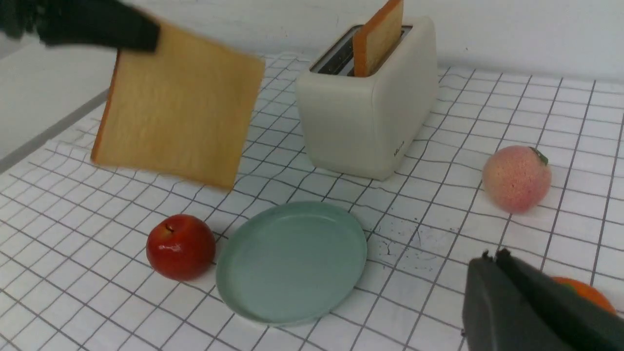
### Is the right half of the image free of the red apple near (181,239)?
yes

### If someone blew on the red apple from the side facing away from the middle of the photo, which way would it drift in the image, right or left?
right

